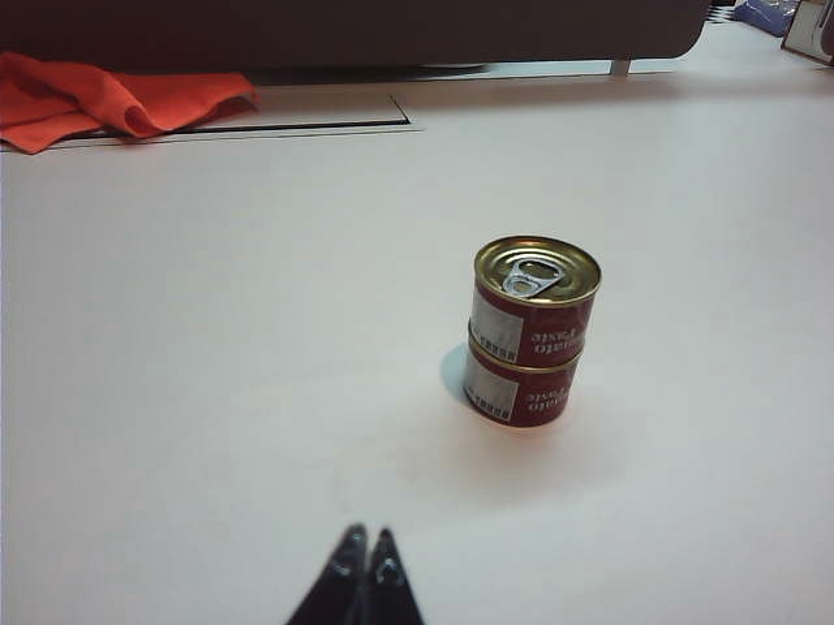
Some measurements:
State the distance between the gripper fingertips and the pull-tab lid.
1) 2 centimeters
2) 18 centimeters
3) 5 centimeters
4) 9 centimeters
Answer: 2
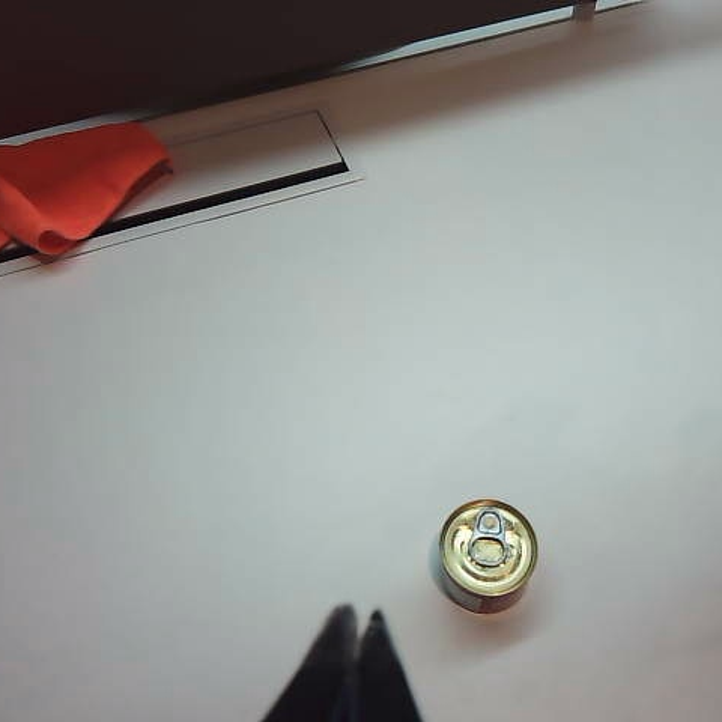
State the distance between the gripper fingertips and the can seen at x=489, y=542.
1) 68 centimeters
2) 42 centimeters
3) 26 centimeters
Answer: 3
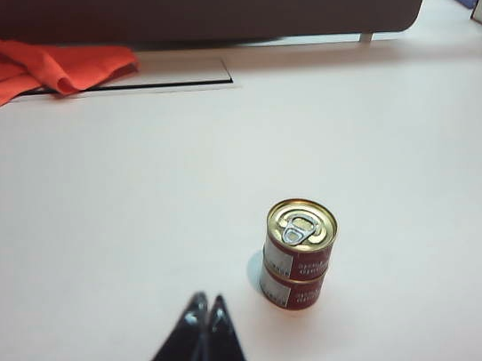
State the distance between the gripper fingertips and the can seen at x=301, y=227.
1) 11 centimeters
2) 22 centimeters
Answer: 2
